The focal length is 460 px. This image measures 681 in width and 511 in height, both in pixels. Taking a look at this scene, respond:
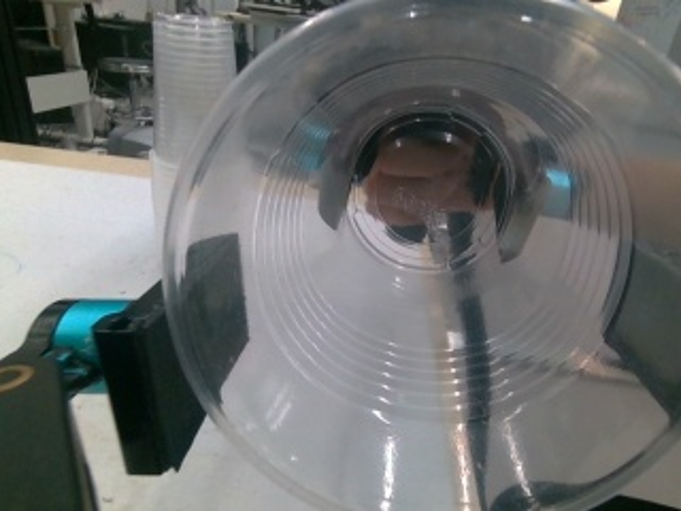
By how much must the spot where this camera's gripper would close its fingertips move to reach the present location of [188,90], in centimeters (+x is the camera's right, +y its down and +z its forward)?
(-11.8, -11.3, 19.5)

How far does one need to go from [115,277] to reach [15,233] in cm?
11.6

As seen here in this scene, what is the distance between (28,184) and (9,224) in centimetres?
9.9

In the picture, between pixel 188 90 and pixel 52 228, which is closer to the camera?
pixel 188 90

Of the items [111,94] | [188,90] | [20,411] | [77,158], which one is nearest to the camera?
[20,411]

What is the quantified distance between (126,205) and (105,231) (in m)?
0.061

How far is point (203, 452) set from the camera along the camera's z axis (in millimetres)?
233

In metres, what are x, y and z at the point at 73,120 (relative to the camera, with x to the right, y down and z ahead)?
(-1.511, -0.770, 2.747)

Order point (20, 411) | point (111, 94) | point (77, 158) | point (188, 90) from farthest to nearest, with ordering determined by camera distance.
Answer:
1. point (111, 94)
2. point (77, 158)
3. point (188, 90)
4. point (20, 411)

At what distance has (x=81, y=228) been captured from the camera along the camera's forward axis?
42.3 centimetres

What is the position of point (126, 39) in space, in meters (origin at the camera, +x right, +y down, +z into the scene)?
(-1.357, -1.381, 3.051)

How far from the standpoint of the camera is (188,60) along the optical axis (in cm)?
29.9

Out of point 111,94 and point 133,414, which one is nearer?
point 133,414

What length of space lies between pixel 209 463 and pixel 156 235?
9.75 inches

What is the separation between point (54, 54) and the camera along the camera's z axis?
279.8 centimetres

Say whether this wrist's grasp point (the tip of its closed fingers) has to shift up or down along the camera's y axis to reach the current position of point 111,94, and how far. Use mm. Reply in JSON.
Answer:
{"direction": "up", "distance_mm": 1026}

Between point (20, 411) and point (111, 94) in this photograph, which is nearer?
point (20, 411)

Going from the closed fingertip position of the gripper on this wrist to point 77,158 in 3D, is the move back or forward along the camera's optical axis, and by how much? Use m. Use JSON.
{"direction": "forward", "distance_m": 0.470}

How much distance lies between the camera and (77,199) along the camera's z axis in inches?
18.88

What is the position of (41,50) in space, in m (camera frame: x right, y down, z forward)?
(-1.684, -1.165, 2.747)

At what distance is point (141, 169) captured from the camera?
0.573m

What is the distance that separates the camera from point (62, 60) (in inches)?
111.46

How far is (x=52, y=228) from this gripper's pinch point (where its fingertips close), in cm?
40.8

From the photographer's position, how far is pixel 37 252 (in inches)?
15.06

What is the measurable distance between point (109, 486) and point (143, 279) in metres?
0.178

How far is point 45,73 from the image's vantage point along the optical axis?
2.616 meters

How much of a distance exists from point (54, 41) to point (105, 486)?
10.914 feet
